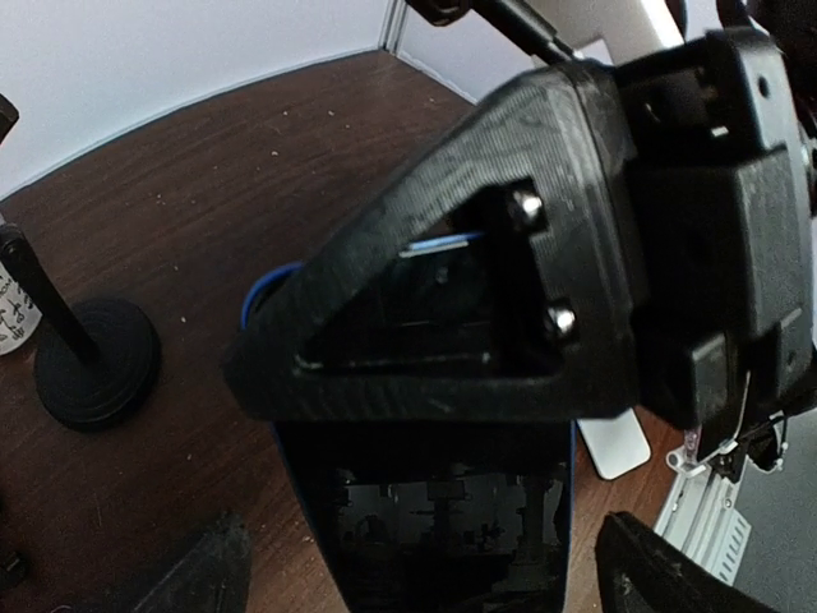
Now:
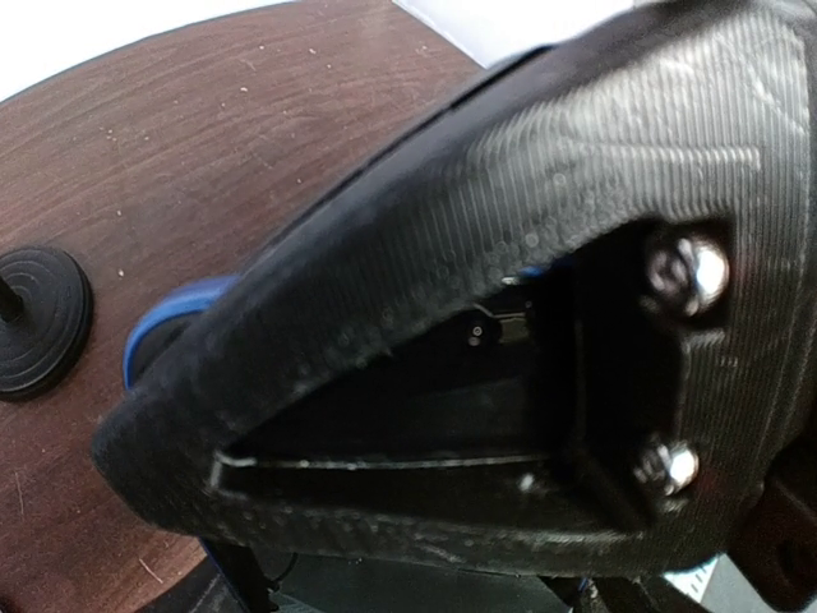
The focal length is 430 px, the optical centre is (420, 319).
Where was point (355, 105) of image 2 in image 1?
[375, 160]
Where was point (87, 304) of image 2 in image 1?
[155, 346]
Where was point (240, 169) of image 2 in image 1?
[280, 225]
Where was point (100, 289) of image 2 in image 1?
[165, 333]
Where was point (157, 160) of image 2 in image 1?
[205, 220]
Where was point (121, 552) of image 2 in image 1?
hidden
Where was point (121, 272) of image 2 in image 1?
[184, 319]
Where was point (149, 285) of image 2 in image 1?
[210, 329]
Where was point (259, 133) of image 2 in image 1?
[293, 192]
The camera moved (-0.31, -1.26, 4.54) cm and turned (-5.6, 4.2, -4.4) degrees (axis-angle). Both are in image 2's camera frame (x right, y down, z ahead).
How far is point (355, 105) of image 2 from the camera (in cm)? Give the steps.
In image 1: (375, 160)
Lens distortion: too large to triangulate
Depth by eye ~ 39.8 cm
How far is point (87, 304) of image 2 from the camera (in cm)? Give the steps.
In image 1: (155, 346)
Lens distortion: too large to triangulate
Depth by eye ~ 22.4 cm
